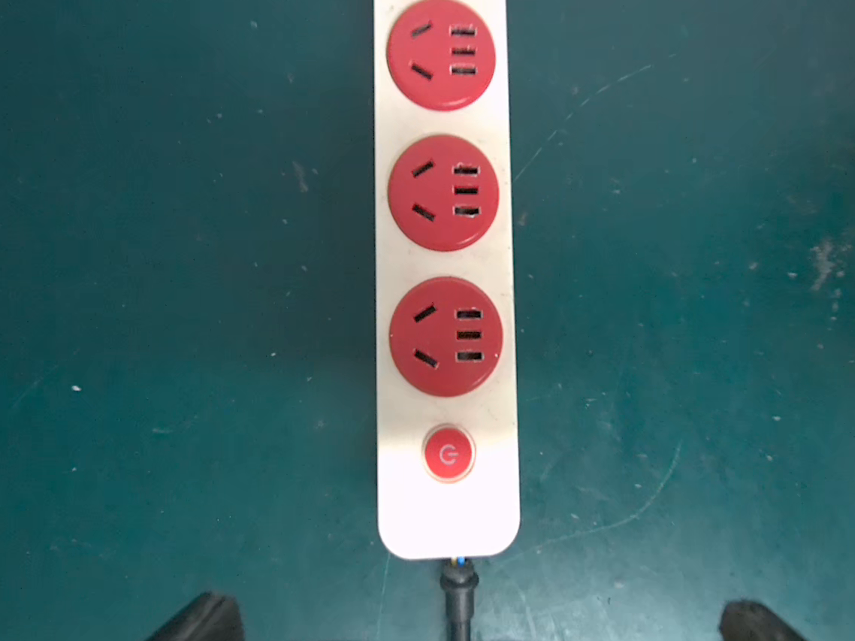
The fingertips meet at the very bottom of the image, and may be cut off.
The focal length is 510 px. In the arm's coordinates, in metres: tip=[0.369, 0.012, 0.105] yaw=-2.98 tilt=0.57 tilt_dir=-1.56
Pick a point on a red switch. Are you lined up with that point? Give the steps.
Red switch: pixel (451, 446)
Spot straight below the gripper: (462, 533)
Gap right in the picture: about -0.004 m
Gap up in the picture: about 0.026 m
Picture right, in the arm's axes = (cos(yaw), sin(yaw)) = (cos(-2.98), sin(-2.98)) = (-0.987, -0.161)
Picture up, in the arm's axes = (-sin(yaw), cos(yaw)) = (0.161, -0.987)
Move = gap right * picture right + gap up * picture up = -0.004 * (-0.987, -0.161) + 0.026 * (0.161, -0.987) = (0.008, -0.025) m
New position = tip + move = (0.369, 0.012) + (0.008, -0.025) = (0.377, -0.013) m
Length of the move = sqrt(0.008^2 + (-0.025)^2) = 0.026 m
Lined up (within 0.02 m)? 0.026 >= 0.02, so no
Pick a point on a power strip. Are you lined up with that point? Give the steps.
Power strip: pixel (440, 11)
Spot straight below the gripper: (462, 533)
Gap right in the picture: about -0.008 m
Gap up in the picture: about 0.157 m
Picture right, in the arm's axes = (cos(yaw), sin(yaw)) = (cos(-2.98), sin(-2.98)) = (-0.987, -0.161)
Picture up, in the arm's axes = (-sin(yaw), cos(yaw)) = (0.161, -0.987)
Move = gap right * picture right + gap up * picture up = -0.008 * (-0.987, -0.161) + 0.157 * (0.161, -0.987) = (0.033, -0.154) m
New position = tip + move = (0.369, 0.012) + (0.033, -0.154) = (0.402, -0.142) m
Length of the move = sqrt(0.033^2 + (-0.154)^2) = 0.157 m
Lined up (within 0.02 m)? 0.157 >= 0.02, so no
